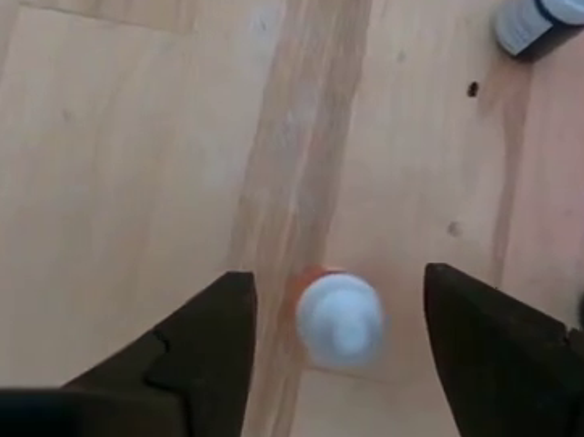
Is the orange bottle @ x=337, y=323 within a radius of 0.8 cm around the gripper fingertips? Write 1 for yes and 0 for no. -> 0
